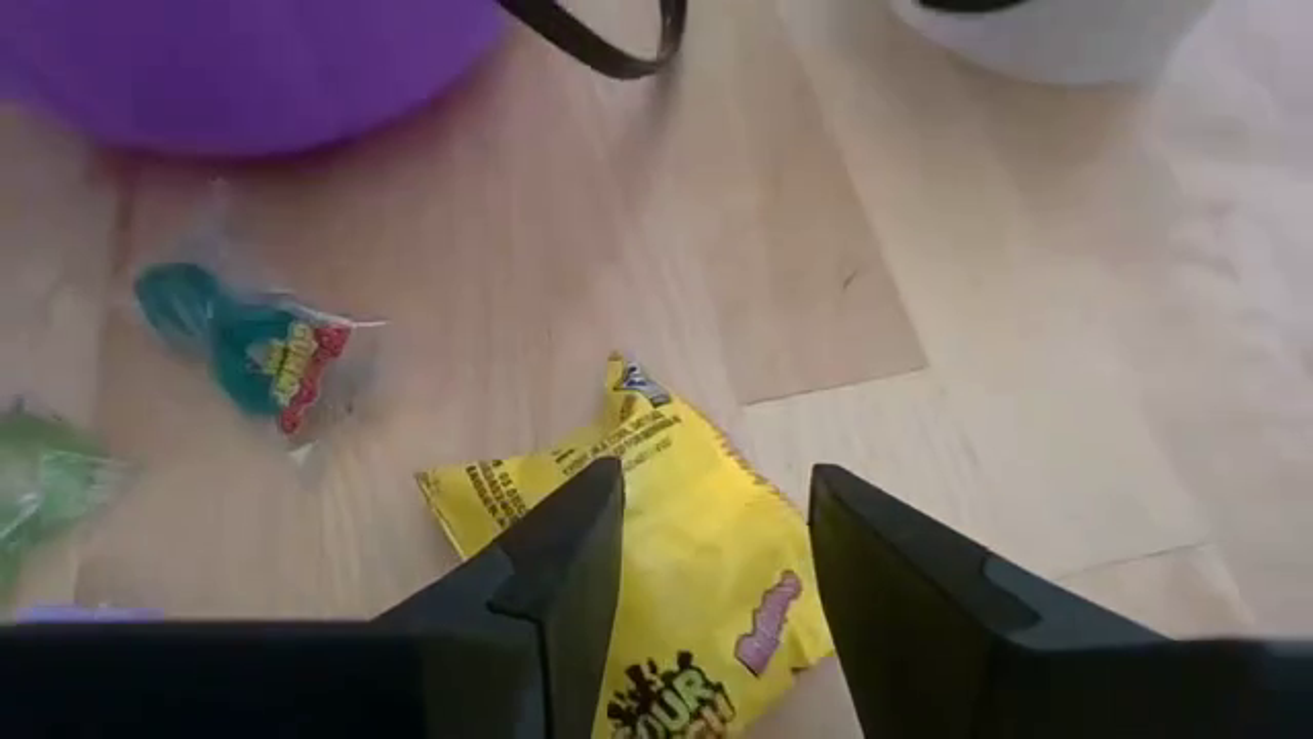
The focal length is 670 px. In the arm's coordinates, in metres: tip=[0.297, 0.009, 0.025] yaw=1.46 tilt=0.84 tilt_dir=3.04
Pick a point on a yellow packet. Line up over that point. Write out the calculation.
Yellow packet: at (667, 522)
Spot straight below the gripper: (716, 520)
Offset right in the image ~ -0.009 m
Offset up in the image ~ -0.001 m
Image right, in the arm's axes = (cos(yaw), sin(yaw)) = (cos(1.46), sin(1.46)) = (0.111, 0.994)
Image up, in the arm's axes = (-sin(yaw), cos(yaw)) = (-0.994, 0.111)
Move = offset right * image right + offset up * image up = -0.009 * (0.111, 0.994) + (-0.001) * (-0.994, 0.111) = (0.000, -0.009) m
New position = tip + move = (0.297, 0.009) + (0.000, -0.009) = (0.297, 0.000) m
Distance to move = sqrt(0.000**2 + (-0.009)**2) = 0.009 m
Lined up before the move (within 0.02 m)? 0.009 < 0.02, so yes
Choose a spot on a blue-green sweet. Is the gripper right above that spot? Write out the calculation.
Blue-green sweet: at (259, 352)
Spot straight below the gripper: (716, 520)
Offset right in the image ~ -0.096 m
Offset up in the image ~ 0.035 m
Image right, in the arm's axes = (cos(yaw), sin(yaw)) = (cos(1.46), sin(1.46)) = (0.111, 0.994)
Image up, in the arm's axes = (-sin(yaw), cos(yaw)) = (-0.994, 0.111)
Move = offset right * image right + offset up * image up = -0.096 * (0.111, 0.994) + 0.035 * (-0.994, 0.111) = (-0.045, -0.092) m
New position = tip + move = (0.297, 0.009) + (-0.045, -0.092) = (0.252, -0.083) m
Distance to move = sqrt((-0.045)**2 + (-0.092)**2) = 0.102 m
Lined up (within 0.02 m)? 0.102 >= 0.02, so no
